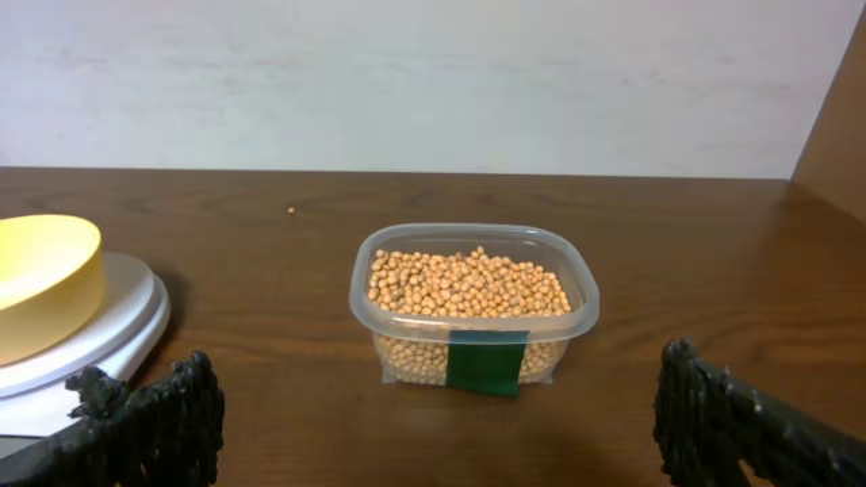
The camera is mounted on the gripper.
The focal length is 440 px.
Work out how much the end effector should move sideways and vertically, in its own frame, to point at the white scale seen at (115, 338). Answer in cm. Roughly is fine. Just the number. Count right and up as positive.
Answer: -20, -10
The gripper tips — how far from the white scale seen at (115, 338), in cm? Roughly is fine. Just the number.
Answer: 28
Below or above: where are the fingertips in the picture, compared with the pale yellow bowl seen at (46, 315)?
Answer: Below
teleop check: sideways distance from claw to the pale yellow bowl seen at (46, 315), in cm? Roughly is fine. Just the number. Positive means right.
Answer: -22
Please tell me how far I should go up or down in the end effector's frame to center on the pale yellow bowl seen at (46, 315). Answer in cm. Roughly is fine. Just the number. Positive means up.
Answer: -7
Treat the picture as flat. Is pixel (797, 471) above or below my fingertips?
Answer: Below
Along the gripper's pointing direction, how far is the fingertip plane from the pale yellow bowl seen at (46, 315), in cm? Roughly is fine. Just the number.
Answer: 14
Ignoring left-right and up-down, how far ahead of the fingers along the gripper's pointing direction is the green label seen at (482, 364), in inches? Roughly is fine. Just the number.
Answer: 6
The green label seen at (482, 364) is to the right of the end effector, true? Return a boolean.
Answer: True
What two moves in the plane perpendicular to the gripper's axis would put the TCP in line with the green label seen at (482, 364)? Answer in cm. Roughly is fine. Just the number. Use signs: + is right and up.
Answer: 3, -11
